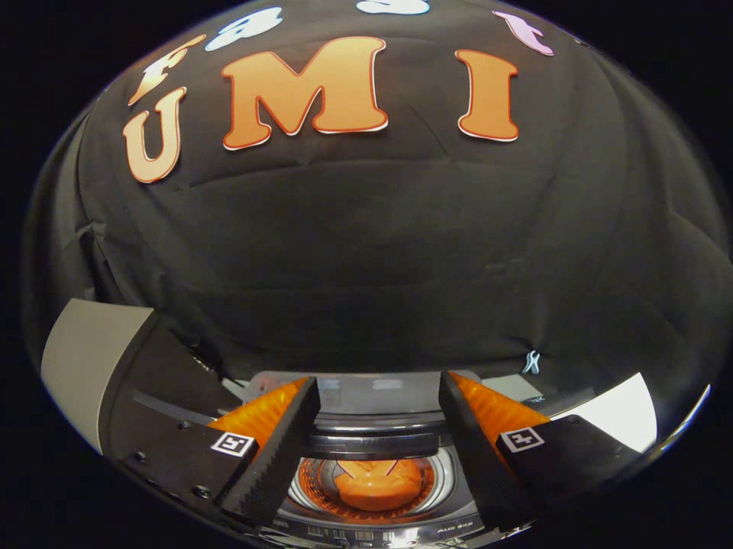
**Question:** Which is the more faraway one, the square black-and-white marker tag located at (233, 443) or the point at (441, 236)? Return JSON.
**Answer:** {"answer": "point at (441, 236)"}

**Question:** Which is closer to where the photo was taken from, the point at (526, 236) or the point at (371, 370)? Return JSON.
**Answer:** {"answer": "point at (526, 236)"}

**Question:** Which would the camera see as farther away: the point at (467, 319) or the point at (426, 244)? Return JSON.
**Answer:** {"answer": "point at (467, 319)"}

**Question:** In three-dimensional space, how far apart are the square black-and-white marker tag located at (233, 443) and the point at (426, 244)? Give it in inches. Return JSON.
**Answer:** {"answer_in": 24.9}

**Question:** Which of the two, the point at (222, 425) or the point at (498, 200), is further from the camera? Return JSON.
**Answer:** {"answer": "point at (498, 200)"}

